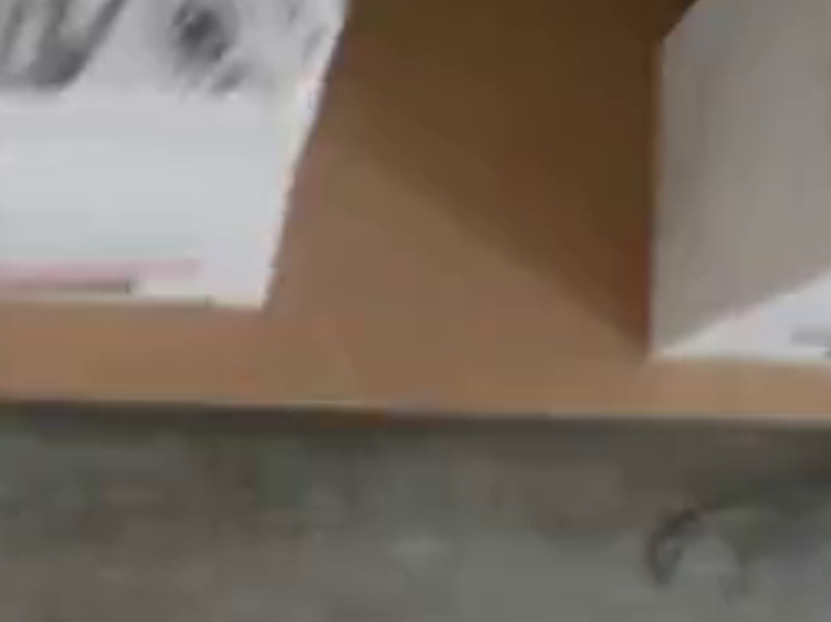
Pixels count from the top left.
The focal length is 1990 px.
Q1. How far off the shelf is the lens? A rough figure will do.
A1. 41 centimetres

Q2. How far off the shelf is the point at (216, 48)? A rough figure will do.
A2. 18 centimetres

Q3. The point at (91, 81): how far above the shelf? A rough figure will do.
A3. 18 centimetres

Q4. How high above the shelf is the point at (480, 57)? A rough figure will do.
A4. 0 centimetres

